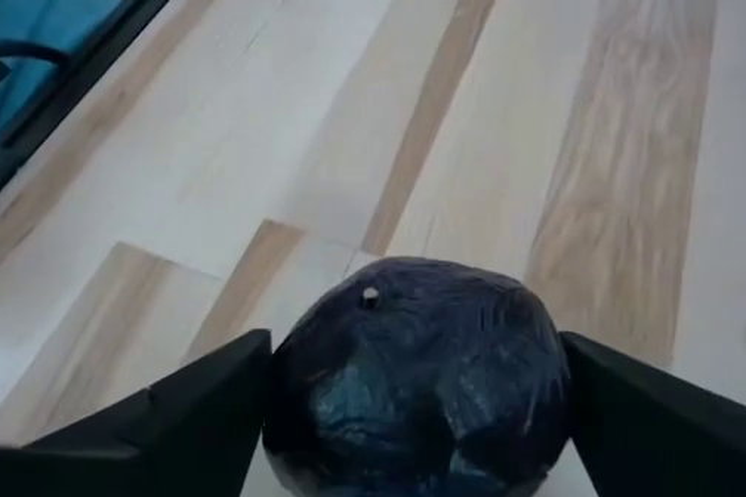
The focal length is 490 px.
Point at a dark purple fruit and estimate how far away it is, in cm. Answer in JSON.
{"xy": [415, 388], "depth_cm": 8.2}
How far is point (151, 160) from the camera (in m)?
0.182
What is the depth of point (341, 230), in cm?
16.4
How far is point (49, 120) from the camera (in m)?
0.191
